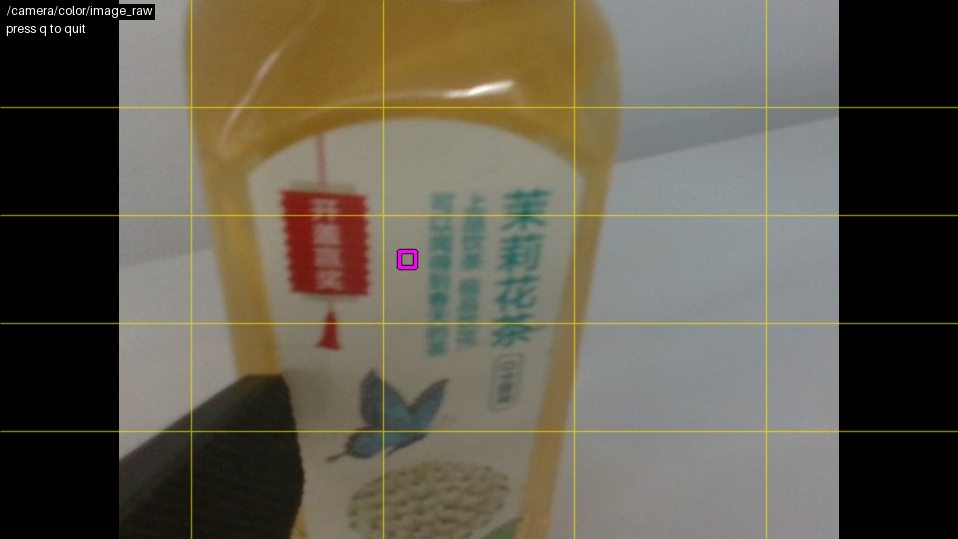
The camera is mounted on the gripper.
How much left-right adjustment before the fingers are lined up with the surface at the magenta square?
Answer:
1in left
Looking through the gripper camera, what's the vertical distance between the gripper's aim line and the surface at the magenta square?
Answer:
1in up
